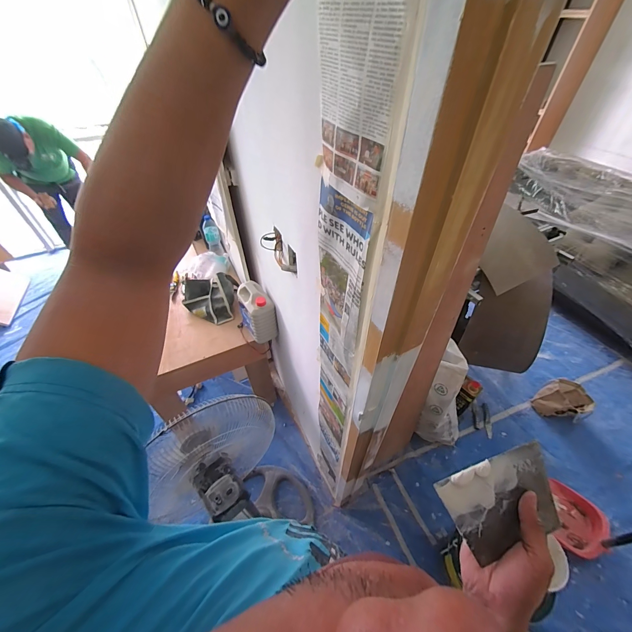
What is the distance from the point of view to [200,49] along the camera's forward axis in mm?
173

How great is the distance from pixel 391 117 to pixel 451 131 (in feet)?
0.205

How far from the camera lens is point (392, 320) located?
448 mm

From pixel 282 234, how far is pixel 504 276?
0.984 metres

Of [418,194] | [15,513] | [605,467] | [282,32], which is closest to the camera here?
[15,513]

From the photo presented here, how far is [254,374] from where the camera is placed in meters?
1.491

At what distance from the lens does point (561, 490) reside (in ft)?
4.685

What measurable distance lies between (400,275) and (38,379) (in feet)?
1.183

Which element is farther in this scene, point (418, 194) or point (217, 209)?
point (217, 209)

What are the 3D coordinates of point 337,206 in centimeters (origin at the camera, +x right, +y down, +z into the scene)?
(3.2, -16.5, 43.8)

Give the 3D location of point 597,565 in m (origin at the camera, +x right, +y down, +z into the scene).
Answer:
(1.196, 1.058, 1.234)

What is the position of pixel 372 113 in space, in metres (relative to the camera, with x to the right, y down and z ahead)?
(0.060, -0.215, 0.309)

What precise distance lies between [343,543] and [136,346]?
147.7 centimetres

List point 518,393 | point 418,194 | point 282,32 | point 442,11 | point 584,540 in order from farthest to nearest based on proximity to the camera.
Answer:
point 518,393, point 584,540, point 282,32, point 418,194, point 442,11

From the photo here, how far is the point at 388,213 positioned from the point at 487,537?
15.53 inches

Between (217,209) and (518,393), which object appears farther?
(518,393)

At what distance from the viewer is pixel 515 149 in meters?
0.628

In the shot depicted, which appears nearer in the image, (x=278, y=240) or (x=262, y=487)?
(x=278, y=240)

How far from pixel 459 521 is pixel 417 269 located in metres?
0.306

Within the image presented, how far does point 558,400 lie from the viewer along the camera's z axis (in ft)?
5.331

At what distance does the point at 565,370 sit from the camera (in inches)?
75.54

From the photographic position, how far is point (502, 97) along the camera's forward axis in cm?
25.8

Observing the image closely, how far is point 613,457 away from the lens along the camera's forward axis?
5.017 ft
